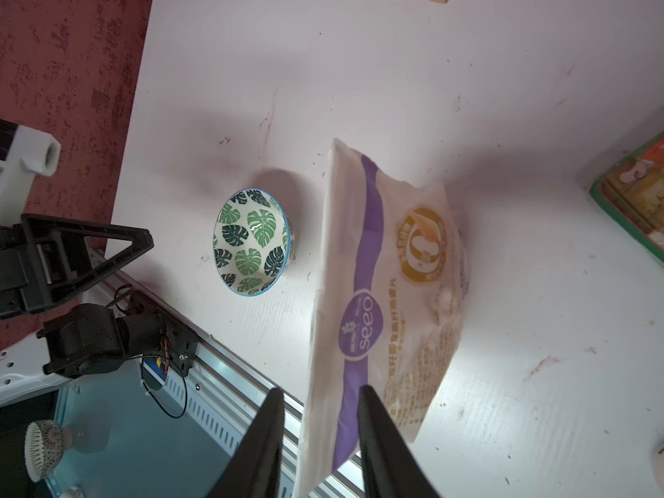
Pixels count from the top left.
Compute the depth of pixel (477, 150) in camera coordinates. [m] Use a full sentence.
Looking through the camera, pixel (477, 150) is about 0.274m away.

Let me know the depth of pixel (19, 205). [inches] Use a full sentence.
Pixel (19, 205) has a depth from the camera of 8.5in.

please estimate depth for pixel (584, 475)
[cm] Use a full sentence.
The z-distance from the camera to pixel (584, 475) is 23.5cm.

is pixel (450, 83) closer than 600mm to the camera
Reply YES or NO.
YES

